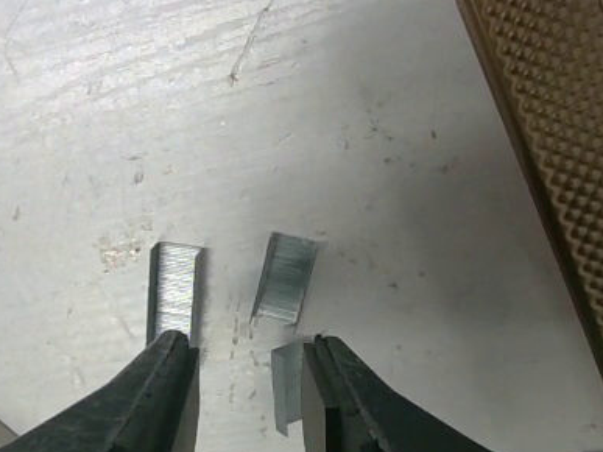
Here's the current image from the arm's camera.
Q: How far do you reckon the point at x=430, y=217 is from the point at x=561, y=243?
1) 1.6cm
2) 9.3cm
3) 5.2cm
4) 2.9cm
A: 3
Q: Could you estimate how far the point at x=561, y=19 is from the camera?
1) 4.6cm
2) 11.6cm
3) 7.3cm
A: 2
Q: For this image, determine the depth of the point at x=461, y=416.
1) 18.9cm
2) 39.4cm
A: 1
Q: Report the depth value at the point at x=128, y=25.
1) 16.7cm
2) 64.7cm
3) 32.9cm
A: 1
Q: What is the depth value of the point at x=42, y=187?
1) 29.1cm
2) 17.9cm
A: 2
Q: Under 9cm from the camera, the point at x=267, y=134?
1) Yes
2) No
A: 2
